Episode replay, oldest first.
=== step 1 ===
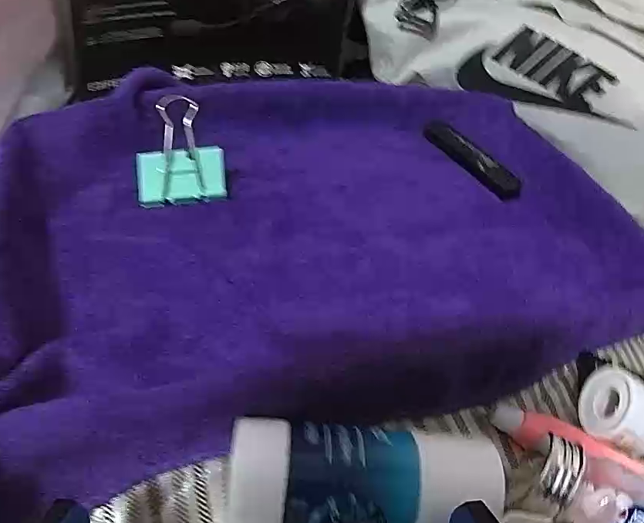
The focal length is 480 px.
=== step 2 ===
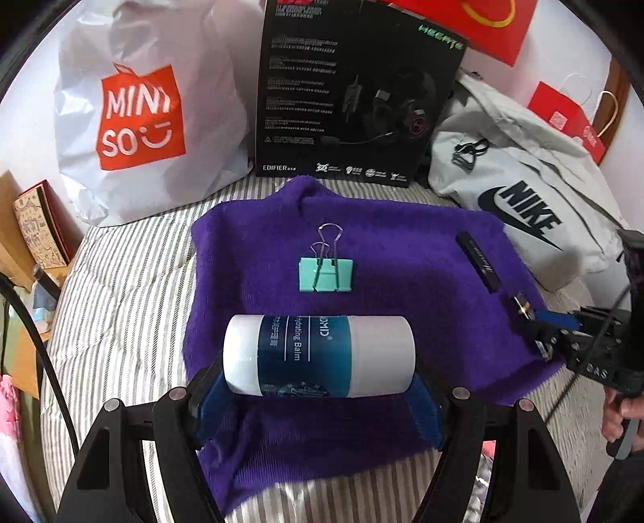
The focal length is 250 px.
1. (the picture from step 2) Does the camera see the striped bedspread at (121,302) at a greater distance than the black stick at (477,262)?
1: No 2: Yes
1
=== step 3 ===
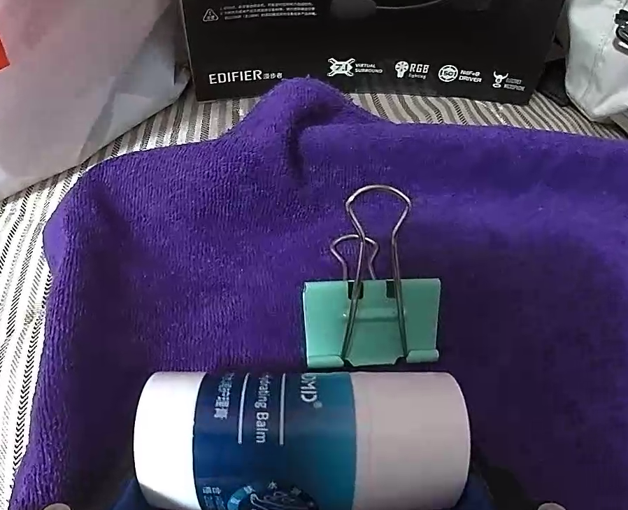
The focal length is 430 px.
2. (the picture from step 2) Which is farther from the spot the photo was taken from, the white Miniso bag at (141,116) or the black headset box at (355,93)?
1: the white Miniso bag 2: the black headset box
2
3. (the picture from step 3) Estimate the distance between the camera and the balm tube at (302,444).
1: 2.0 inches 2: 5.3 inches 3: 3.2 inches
3
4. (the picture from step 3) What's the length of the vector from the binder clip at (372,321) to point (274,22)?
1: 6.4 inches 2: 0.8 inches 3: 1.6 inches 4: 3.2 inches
1
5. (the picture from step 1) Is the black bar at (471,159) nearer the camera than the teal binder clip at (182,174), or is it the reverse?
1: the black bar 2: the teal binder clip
2
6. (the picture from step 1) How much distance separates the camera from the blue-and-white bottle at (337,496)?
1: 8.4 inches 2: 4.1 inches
2
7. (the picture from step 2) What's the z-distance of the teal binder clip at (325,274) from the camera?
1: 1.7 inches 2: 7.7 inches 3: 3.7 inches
2
